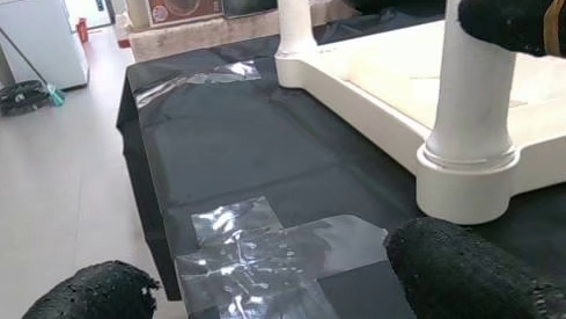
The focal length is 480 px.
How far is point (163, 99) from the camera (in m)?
0.58
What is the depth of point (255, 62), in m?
0.66
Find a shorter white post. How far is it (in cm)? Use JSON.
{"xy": [289, 8], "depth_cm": 53.0}
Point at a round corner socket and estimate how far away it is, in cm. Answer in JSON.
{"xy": [472, 194], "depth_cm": 26.3}
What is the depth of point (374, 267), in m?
0.26
